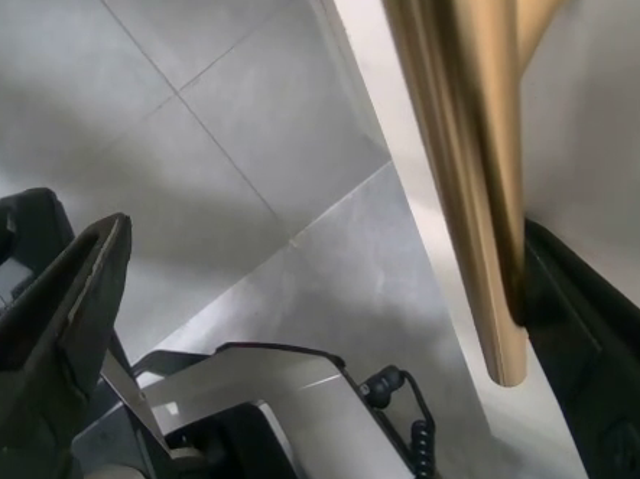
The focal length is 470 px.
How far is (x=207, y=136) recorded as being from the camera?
0.683 meters

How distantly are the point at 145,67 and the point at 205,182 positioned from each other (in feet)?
0.698

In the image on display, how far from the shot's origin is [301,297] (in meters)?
0.841

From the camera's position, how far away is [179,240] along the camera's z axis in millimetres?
805

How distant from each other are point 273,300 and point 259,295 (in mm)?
35

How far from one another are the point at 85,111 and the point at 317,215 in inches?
17.82

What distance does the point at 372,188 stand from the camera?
88.0cm

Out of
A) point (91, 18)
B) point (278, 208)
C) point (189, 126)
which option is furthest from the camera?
point (278, 208)

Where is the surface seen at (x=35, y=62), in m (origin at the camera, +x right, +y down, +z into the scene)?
(-0.326, -0.203, 0.513)

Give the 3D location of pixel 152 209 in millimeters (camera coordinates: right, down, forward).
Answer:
(-267, -47, 732)

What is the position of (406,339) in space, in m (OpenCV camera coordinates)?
(0.130, 0.153, 0.734)

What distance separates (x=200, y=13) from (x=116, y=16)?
96 millimetres

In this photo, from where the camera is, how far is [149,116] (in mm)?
620

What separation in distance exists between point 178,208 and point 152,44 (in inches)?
10.81

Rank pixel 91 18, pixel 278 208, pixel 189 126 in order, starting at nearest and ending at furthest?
pixel 91 18, pixel 189 126, pixel 278 208

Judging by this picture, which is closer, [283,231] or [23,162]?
[23,162]

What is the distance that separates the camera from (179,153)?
2.246ft

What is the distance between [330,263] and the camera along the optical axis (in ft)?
2.783

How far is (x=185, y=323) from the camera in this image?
3.160ft

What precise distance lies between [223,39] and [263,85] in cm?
9.4

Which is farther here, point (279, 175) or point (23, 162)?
point (279, 175)

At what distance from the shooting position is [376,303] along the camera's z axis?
77.8cm

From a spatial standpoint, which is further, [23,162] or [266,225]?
[266,225]
